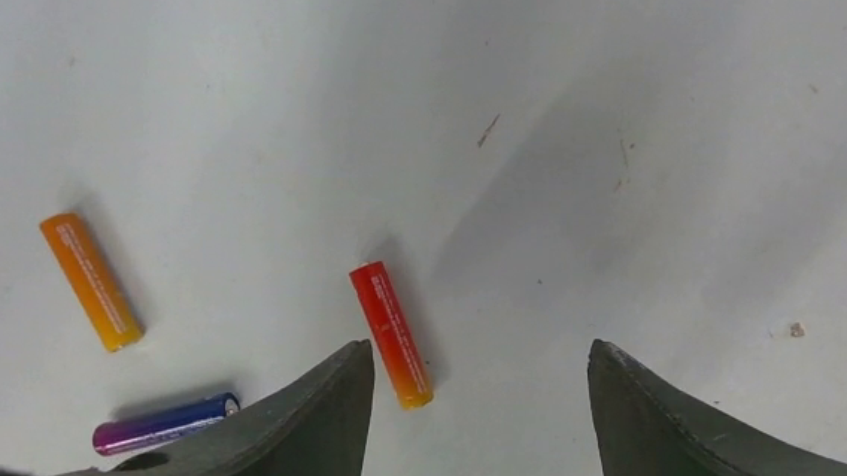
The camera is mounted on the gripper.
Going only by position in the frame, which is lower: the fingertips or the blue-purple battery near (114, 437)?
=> the blue-purple battery near (114, 437)
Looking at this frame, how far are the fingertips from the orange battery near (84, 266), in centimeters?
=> 12.1
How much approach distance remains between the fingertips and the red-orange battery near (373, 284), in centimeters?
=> 2.3
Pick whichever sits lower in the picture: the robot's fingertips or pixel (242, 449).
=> pixel (242, 449)
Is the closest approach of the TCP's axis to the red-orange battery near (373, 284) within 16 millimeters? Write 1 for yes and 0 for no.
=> 0
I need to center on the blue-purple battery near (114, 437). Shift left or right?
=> left
